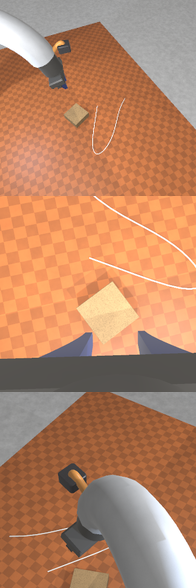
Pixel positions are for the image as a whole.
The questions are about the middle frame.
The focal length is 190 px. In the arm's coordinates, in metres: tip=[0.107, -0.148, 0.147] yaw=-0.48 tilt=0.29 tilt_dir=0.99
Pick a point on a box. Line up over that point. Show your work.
Box: at (107, 312)
Going straight down, the gripper lands at: (111, 315)
Error right in the image ≈ -0.006 m
Error up in the image ≈ 0.006 m
Image right, in the arm's axes = (cos(yaw), sin(yaw)) = (cos(-0.48), sin(-0.48)) = (0.887, -0.462)
Image up, in the arm's axes = (-sin(yaw), cos(yaw)) = (0.462, 0.887)
Move = error right × image right + error up × image up = -0.006 × (0.887, -0.462) + 0.006 × (0.462, 0.887) = (-0.003, 0.008) m
Goal = tip + move = (0.107, -0.148) + (-0.003, 0.008) = (0.104, -0.140) m
Distance to move = √((-0.003)² + 0.008²) = 0.009 m
Lined up to begin with (within 0.02 m)? 0.009 < 0.02, so yes
